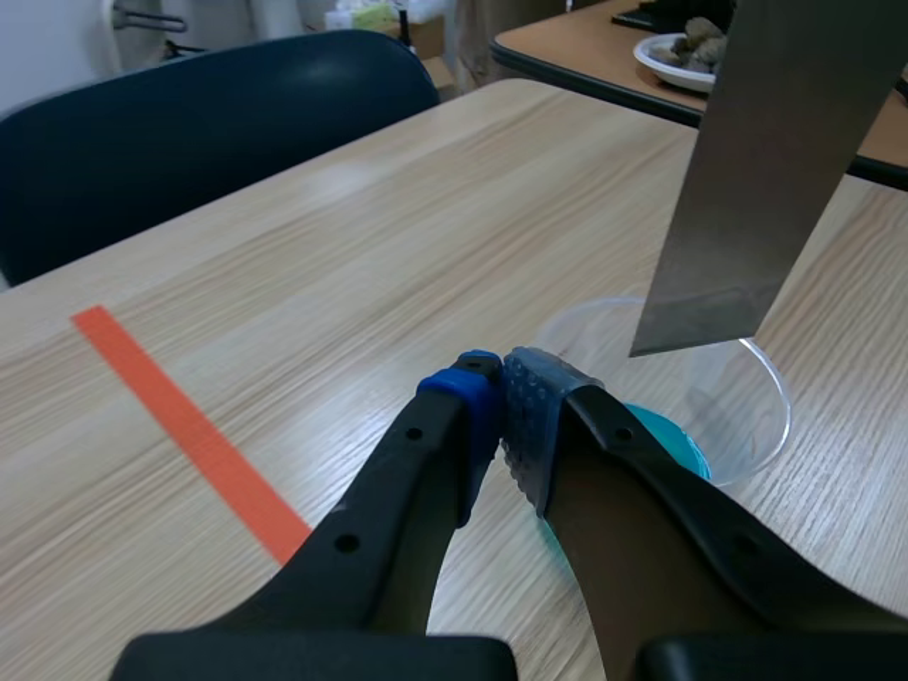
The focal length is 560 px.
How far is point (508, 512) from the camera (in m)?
0.26
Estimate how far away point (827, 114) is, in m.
0.12
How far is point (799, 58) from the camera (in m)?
0.11
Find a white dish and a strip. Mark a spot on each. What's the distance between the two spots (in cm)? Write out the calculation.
White dish: pixel (695, 81), depth ≈ 58.9 cm
Strip: pixel (247, 493), depth ≈ 26.5 cm
Gap across the image ≈ 50.2 cm
Depth gap = 58.9 - 26.5 = 32.4 cm
Straight-line distance = sqrt(gap across the image^2 + depth gap^2) = sqrt(50.2^2 + 32.4^2) = 59.7 cm
